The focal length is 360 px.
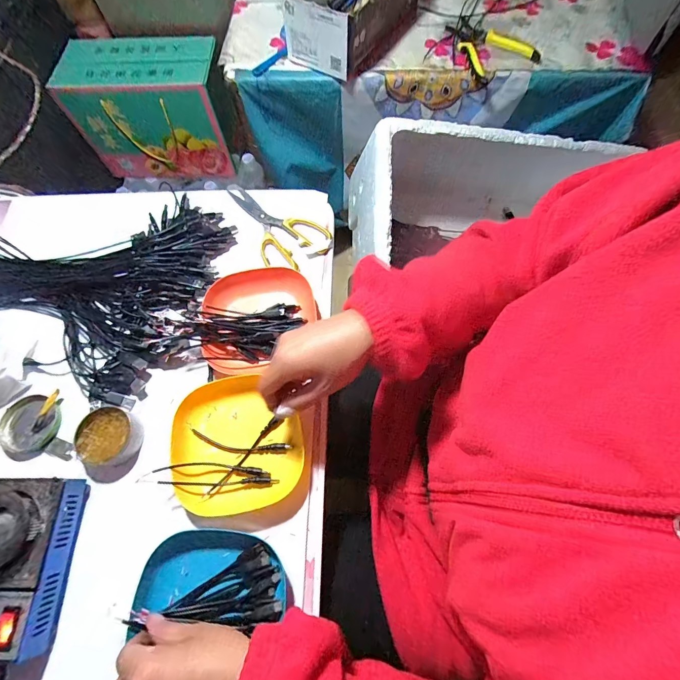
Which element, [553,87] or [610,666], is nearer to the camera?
[610,666]

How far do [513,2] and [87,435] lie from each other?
0.983 meters

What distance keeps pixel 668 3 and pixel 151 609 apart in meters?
1.832

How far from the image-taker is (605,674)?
0.578ft

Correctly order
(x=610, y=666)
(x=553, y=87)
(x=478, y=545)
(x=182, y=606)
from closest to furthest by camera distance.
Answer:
(x=610, y=666)
(x=478, y=545)
(x=182, y=606)
(x=553, y=87)

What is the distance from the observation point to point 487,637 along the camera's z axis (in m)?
0.243

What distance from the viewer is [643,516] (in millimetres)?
189

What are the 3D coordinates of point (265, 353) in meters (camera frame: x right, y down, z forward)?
(-0.093, 0.016, 0.442)

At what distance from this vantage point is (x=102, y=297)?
18.09 inches

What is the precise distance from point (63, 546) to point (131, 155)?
0.841 m

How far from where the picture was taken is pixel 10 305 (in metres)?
0.487

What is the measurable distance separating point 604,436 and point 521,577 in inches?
4.07

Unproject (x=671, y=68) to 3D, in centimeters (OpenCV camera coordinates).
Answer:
(56.8, -46.7, 61.4)

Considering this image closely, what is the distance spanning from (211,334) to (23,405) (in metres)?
0.239

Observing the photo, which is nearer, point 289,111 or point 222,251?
point 222,251

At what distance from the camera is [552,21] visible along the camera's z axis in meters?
0.631

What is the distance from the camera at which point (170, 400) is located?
428 millimetres

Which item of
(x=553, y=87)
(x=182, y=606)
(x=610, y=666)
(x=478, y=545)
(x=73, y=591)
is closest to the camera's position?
(x=610, y=666)

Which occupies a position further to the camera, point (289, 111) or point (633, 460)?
point (289, 111)

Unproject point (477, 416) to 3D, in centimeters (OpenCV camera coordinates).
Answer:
(11.5, 6.4, 30.5)

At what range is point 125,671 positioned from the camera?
27.8cm

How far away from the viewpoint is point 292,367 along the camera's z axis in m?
0.323

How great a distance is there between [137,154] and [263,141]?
348 mm
